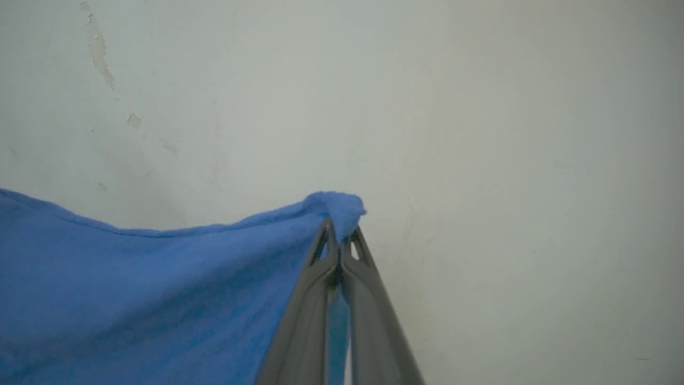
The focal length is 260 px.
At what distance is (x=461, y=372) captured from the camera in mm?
403

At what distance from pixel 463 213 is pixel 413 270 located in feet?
0.32

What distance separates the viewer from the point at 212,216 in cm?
38.4

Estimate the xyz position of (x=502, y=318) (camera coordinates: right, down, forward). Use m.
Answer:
(0.230, 0.180, 0.366)

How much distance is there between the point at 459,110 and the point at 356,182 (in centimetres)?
14.9

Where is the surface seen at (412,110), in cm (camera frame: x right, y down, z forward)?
(8.7, -9.7, 31.5)

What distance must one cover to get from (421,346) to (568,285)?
0.719 feet

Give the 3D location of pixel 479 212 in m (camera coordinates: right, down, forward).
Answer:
(0.174, 0.026, 0.328)

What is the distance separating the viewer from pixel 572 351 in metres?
0.38

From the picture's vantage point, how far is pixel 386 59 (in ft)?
1.03

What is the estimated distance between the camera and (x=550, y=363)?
15.26 inches

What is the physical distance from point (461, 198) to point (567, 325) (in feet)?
0.84

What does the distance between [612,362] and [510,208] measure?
33.4 cm

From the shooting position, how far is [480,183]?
323 mm

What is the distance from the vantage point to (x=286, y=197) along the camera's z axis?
1.125 ft

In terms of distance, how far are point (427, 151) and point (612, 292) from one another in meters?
0.33

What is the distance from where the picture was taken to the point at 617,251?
326 mm

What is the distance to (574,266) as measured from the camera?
0.33m
